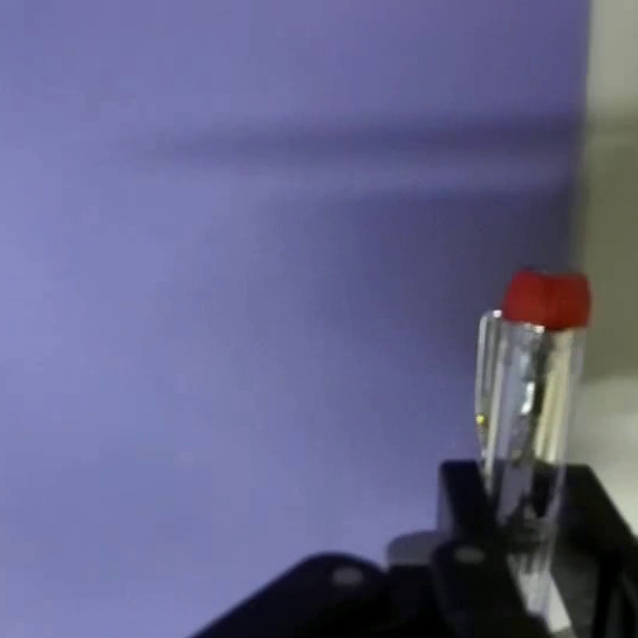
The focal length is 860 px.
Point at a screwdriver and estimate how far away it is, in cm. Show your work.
Pixel: (533, 392)
Endpoints: (477, 431), (565, 444)
Size in the image = √((565 - 477)² + (444 - 431)²) = 89 px
Physical size ≈ 1.6 cm
Depth = focal length × physical size / size in the image = 860 × 1.6 / 89 = 15.5 cm
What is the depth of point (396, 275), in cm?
20.4
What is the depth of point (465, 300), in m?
0.21
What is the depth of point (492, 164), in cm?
19.4
